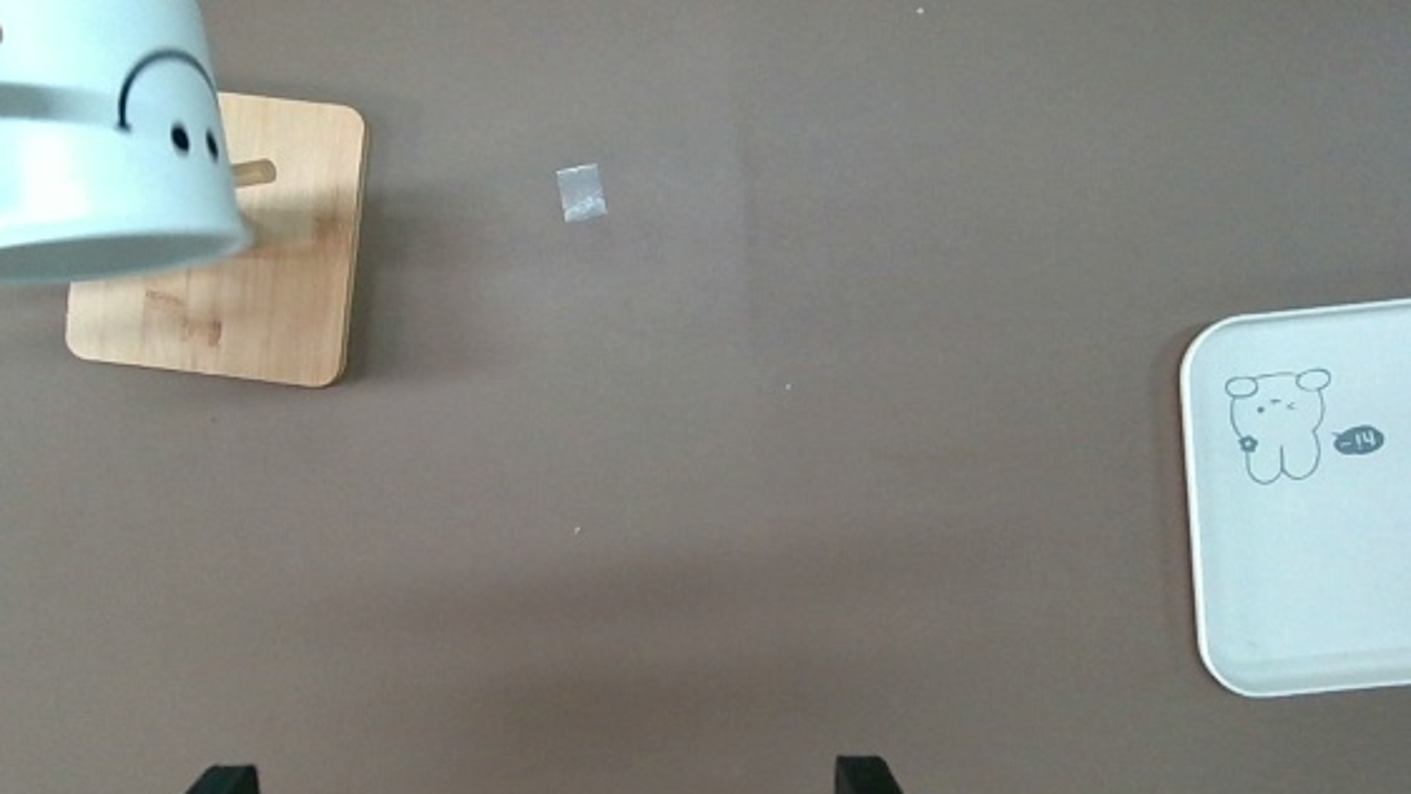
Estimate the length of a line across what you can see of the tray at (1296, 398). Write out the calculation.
Physical size ≈ 21.8 cm
Opposite edges: (1295, 312), (1295, 692)
Size in the image = 692 − 312 = 380 px
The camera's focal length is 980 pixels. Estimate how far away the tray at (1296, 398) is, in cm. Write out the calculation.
Depth = focal length × physical size / size in the image = 980 × 21.8 / 380 = 56.2 cm
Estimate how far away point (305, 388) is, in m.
0.564
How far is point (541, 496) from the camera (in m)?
0.564
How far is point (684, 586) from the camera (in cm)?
56.5
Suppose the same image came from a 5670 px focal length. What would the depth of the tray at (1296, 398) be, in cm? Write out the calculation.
Depth = focal length × physical size / size in the image = 5670 × 21.8 / 380 = 325.3 cm
